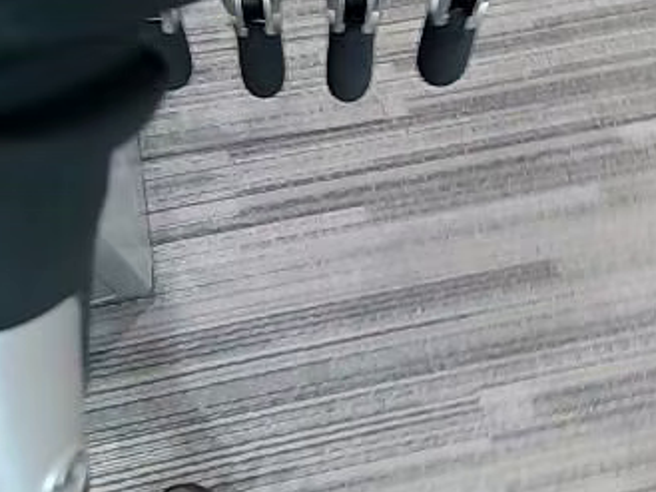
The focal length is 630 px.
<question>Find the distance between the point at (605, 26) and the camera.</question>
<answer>~705 mm</answer>
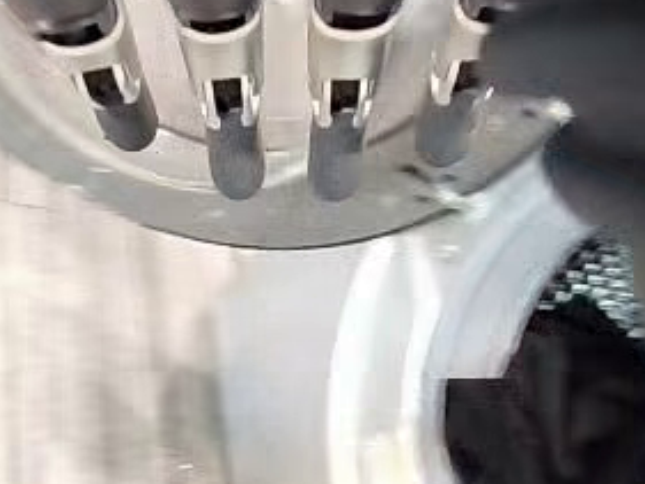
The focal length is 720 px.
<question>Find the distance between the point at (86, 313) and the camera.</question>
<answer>~653 mm</answer>
